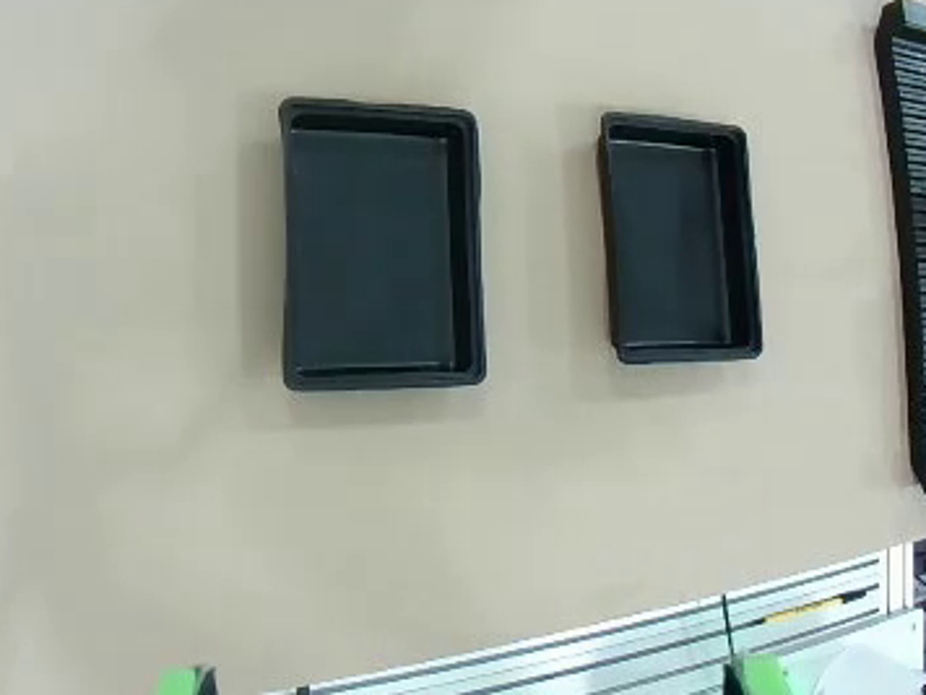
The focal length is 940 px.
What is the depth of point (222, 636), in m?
0.595
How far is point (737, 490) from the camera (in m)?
0.754
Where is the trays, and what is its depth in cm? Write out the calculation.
Position in the image: (386, 243)
Opposite edges: (379, 106), (384, 389)
Size in the image = √((384 − 379)² + (389 − 106)²) = 283 px
True size ≈ 19.0 cm
Depth = focal length × true size / size in the image = 940 × 19.0 / 283 = 63.1 cm
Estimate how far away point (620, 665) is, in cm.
86.9
